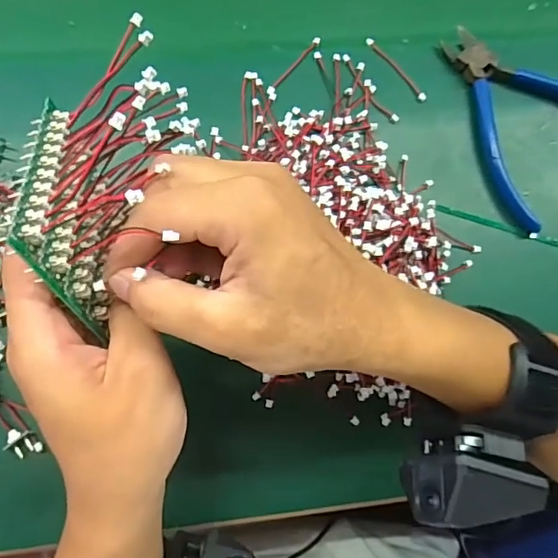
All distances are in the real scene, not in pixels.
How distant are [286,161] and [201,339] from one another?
0.526 ft

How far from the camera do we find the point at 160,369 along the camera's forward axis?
8.39 inches

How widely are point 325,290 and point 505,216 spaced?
22.2 cm

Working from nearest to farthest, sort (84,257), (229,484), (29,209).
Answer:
(29,209) < (84,257) < (229,484)

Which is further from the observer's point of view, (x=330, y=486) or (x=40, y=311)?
(x=330, y=486)

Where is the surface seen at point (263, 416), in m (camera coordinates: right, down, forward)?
(-0.010, 0.083, 0.317)

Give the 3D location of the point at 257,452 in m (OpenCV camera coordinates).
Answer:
(-0.013, 0.104, 0.315)

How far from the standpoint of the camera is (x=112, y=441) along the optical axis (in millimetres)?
200

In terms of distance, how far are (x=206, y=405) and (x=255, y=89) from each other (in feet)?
0.678

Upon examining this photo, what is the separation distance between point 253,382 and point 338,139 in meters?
0.168

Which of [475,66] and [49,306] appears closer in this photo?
[49,306]

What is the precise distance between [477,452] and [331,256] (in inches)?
4.35

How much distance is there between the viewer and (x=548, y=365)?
22.6 centimetres

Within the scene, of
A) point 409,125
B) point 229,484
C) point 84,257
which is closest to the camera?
point 84,257

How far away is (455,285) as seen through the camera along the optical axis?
1.127 ft

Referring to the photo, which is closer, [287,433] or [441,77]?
[287,433]

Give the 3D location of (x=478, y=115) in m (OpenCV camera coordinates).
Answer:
(0.136, -0.111, 0.366)

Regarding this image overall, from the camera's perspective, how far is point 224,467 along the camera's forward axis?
12.10 inches

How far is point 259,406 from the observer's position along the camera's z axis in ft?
1.039

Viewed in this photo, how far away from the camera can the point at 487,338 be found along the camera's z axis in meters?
0.222

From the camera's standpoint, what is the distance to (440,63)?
1.236 feet

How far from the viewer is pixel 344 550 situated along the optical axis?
0.427m

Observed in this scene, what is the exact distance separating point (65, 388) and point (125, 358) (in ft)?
0.083
